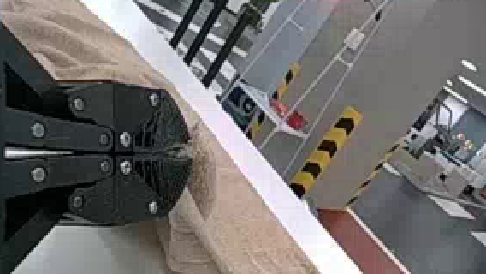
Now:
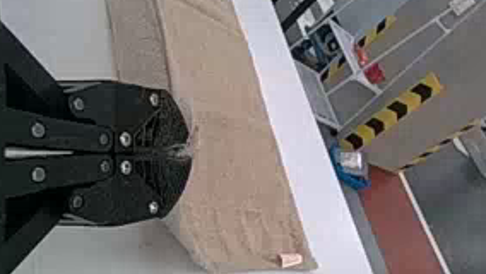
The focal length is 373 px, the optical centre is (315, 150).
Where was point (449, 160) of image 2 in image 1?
[386, 184]
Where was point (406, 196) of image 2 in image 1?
[360, 228]
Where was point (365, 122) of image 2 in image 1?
[301, 169]
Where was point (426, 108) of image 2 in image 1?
[353, 140]
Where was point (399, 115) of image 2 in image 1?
[331, 153]
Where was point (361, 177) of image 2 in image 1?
hidden
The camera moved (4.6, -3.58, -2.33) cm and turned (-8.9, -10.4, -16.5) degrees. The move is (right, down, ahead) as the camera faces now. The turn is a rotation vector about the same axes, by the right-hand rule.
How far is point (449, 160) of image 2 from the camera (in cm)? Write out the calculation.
Match in image 1: (386, 184)
Lens distortion: small
Without the rotation = (386, 184) rotated by (8.9, 10.4, 16.5) degrees = (453, 156)
Shift in x = 453 - 449 = 4 px, too small to triangulate
Estimated depth ≈ 507.0 cm
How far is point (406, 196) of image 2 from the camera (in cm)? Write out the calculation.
Match in image 1: (360, 228)
Lens distortion: small
Without the rotation = (360, 228) rotated by (8.9, 10.4, 16.5) degrees = (412, 191)
Shift in x = 412 - 406 = 6 px, too small to triangulate
Estimated depth ≈ 309.0 cm
